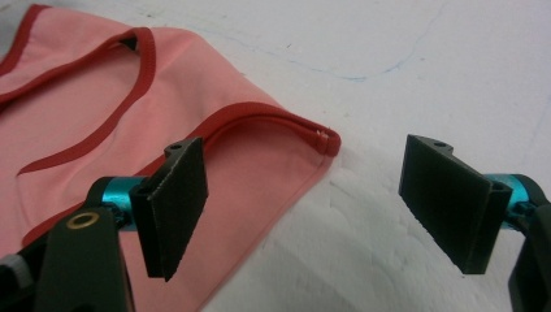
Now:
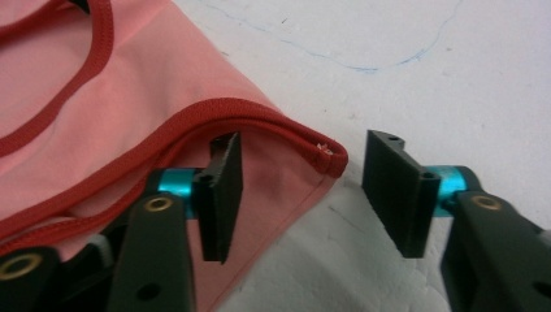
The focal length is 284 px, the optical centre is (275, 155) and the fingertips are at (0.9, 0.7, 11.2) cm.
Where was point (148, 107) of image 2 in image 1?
[186, 114]
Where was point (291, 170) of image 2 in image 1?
[299, 155]
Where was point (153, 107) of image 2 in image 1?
[190, 114]
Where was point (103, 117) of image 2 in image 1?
[150, 125]
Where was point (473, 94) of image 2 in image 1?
[442, 92]
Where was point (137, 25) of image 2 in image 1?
[173, 55]
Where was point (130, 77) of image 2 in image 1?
[170, 94]
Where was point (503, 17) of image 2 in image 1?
[466, 32]
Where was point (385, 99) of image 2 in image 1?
[372, 100]
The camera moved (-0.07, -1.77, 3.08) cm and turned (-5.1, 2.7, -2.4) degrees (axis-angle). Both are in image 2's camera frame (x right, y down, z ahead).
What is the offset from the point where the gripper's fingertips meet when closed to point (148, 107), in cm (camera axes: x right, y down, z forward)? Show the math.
In image 1: (186, 114)
Lens distortion: small
Corrected for the turn = (186, 114) rotated by (5.1, -2.7, 2.4) degrees = (172, 83)
Parallax in x = 172 - 148 = 24 px
Pixels from centre = 172 - 275 = -103 px
Depth = (focal length * move right - pixels from centre * move ahead) / parallax = (284 * (-0.07) - (-103) * 3.08) / 24 = (-19.88 - (-317.24)) / 24 = 297.36 / 24 = 12.4 cm
Right of the camera = (x - centre x) * depth / focal length = (148 - 275) * 12.4 / 284 = -5.5 cm
Down from the camera = (y - centre y) * depth / focal length = (107 - 155) * 12.4 / 284 = -2.1 cm
Offset = (right, down, depth) - fingertips = (-5.5, -2.1, 12.4) - (0.9, 0.7, 11.2) = (-6.4, -2.8, 1.2) cm
Between the fingers? no
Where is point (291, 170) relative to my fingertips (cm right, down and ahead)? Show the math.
In image 1: (299, 155)
Lens distortion: small
Corrected for the turn = (299, 155) rotated by (5.1, -2.7, 2.4) degrees = (286, 130)
Parallax in y = 130 - 170 = -40 px
Pixels from centre = 130 - 155 = -25 px
Depth = (focal length * move down - pixels from centre * move ahead) / parallax = (284 * (-1.77) - (-25) * 3.08) / (-40) = (-502.68 - (-77)) / (-40) = -425.68 / (-40) = 10.6 cm
Right of the camera = (x - centre x) * depth / focal length = (291 - 275) * 10.6 / 284 = 0.6 cm
Down from the camera = (y - centre y) * depth / focal length = (170 - 155) * 10.6 / 284 = 0.6 cm
Offset = (right, down, depth) - fingertips = (0.6, 0.6, 10.6) - (0.9, 0.7, 11.2) = (-0.3, -0.1, -0.6) cm
Between the fingers? yes
